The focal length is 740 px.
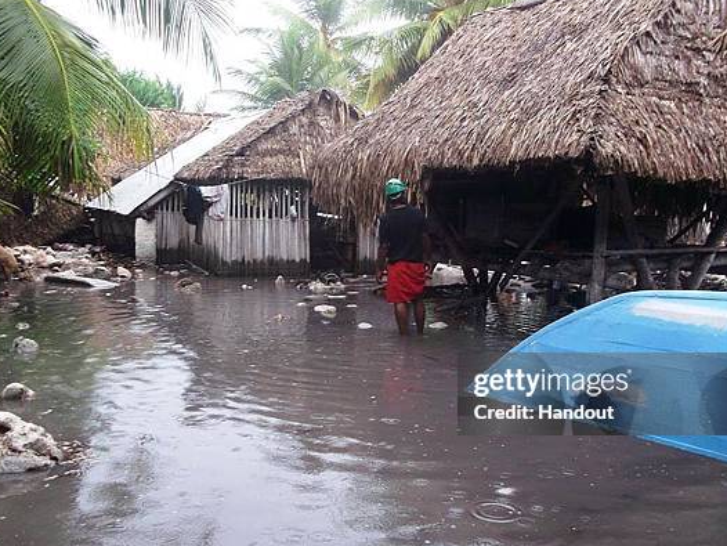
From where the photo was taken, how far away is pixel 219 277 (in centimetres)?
1657

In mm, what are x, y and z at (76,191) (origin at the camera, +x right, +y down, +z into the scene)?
(-4088, -1161, 10661)

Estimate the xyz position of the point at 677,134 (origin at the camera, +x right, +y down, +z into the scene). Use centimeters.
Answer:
(324, -142, 757)

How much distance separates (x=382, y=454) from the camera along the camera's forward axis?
14.1 ft

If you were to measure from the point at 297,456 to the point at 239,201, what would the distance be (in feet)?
42.1

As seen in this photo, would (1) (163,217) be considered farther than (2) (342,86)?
No

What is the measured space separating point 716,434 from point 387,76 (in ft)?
62.6

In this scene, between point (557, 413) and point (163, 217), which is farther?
point (163, 217)

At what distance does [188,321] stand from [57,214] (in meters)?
15.8

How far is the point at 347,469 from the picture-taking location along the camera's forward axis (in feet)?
13.2

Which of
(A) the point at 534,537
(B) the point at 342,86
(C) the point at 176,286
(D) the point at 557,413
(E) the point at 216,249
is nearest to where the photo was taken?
(A) the point at 534,537

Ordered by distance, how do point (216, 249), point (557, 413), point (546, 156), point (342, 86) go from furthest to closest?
1. point (342, 86)
2. point (216, 249)
3. point (546, 156)
4. point (557, 413)

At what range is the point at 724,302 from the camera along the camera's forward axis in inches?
117

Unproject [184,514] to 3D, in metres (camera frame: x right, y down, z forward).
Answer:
(-0.82, 1.11, 3.39)

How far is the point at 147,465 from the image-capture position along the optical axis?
408cm

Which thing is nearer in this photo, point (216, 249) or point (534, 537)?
point (534, 537)

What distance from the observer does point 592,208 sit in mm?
10056

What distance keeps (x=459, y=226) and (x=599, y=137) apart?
4.13 m

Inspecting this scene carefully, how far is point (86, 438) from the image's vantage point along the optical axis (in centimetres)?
453

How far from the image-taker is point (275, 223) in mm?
16705

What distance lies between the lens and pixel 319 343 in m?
8.00

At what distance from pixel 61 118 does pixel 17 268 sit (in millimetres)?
8436

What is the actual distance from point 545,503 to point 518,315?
6.95 meters
